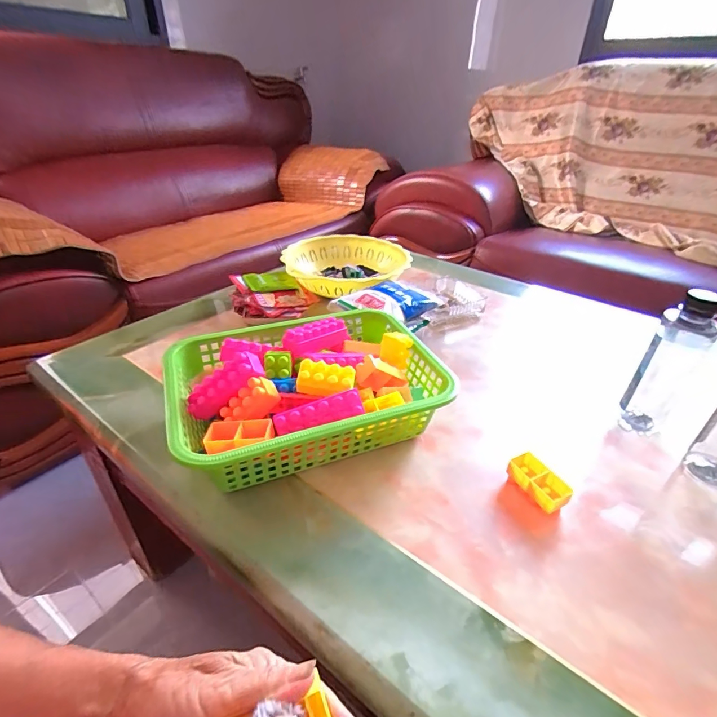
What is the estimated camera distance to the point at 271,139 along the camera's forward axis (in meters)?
2.235

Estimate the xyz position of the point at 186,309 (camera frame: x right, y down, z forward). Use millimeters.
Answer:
(-316, -91, 757)

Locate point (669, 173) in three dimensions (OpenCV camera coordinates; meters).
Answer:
(1.059, -0.629, 1.403)

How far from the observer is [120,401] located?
0.536 m

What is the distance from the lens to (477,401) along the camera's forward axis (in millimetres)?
553

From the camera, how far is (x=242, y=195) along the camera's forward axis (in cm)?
182.0

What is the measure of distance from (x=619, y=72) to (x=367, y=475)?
5.888ft

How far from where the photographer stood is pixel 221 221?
4.856 feet

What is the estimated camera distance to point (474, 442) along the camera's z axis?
48.8 cm

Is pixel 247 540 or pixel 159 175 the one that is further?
pixel 159 175

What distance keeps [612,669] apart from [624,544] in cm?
11.5

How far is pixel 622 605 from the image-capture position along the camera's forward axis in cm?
34.0

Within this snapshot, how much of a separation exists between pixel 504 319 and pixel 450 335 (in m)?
0.118

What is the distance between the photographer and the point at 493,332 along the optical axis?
721 mm

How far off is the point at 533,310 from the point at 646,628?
58.3 centimetres

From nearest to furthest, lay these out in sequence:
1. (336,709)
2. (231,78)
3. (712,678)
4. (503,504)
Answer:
1. (336,709)
2. (712,678)
3. (503,504)
4. (231,78)

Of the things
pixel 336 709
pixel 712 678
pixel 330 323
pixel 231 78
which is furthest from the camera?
pixel 231 78

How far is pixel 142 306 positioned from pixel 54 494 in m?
0.494

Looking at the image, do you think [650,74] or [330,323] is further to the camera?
[650,74]

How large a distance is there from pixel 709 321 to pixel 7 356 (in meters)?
1.199

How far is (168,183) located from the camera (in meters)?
1.573

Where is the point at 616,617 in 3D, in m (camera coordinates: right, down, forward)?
(0.208, 0.209, 0.332)

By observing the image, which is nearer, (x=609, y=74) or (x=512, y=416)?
(x=512, y=416)
